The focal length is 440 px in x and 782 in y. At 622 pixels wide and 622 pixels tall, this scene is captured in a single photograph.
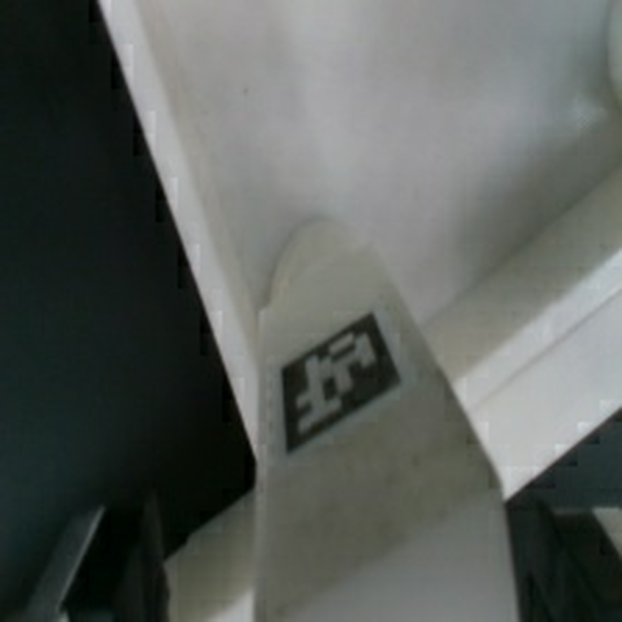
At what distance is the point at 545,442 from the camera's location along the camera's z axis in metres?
0.129

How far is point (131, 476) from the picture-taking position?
0.481ft

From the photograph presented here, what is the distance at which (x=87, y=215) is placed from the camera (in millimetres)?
129

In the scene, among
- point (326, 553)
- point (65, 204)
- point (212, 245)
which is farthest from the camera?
point (65, 204)

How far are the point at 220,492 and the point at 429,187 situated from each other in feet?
0.295

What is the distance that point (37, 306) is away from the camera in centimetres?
13.3

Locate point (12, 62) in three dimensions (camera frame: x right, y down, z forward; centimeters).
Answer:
(-8.2, -3.7, 11.9)

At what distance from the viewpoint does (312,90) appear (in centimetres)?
12.9

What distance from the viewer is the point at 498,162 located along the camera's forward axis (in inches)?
5.46

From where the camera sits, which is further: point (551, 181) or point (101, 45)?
point (551, 181)

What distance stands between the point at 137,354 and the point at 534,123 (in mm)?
131

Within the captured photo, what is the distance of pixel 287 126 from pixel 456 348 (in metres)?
0.062

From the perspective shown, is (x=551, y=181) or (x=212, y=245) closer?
(x=212, y=245)

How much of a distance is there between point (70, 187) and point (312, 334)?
0.267 feet

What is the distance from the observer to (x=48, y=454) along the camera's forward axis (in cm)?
14.2

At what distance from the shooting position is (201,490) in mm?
150

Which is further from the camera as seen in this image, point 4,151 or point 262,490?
point 4,151

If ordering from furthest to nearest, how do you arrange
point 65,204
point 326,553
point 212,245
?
1. point 65,204
2. point 212,245
3. point 326,553

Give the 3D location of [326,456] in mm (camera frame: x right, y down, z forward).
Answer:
(2, 13, 65)

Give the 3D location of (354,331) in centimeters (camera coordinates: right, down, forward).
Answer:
(0.8, 0.3, 8.6)

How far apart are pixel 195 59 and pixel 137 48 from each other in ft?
0.091

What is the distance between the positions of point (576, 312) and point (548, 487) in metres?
0.056

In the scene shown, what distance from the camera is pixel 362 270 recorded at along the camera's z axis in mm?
102
